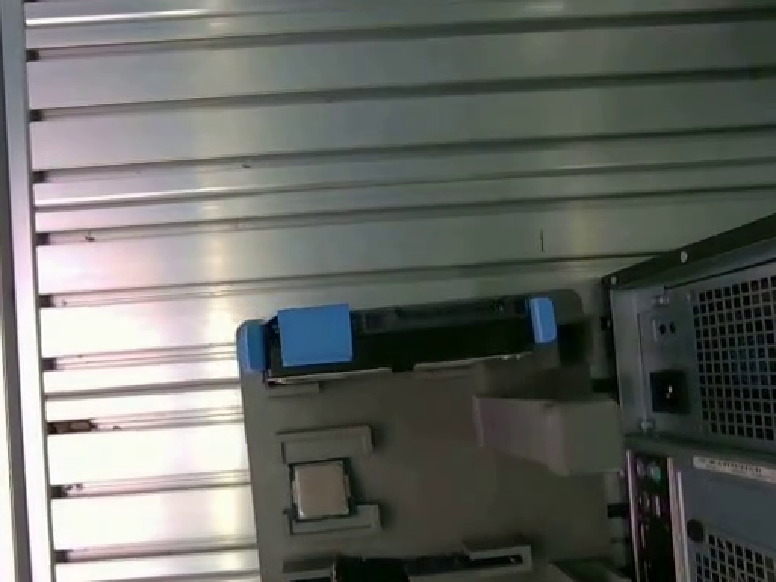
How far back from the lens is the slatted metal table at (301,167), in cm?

~38.2 centimeters

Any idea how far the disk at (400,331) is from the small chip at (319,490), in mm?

~163 millimeters

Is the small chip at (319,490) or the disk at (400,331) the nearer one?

the disk

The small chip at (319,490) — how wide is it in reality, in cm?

~3.5 centimeters

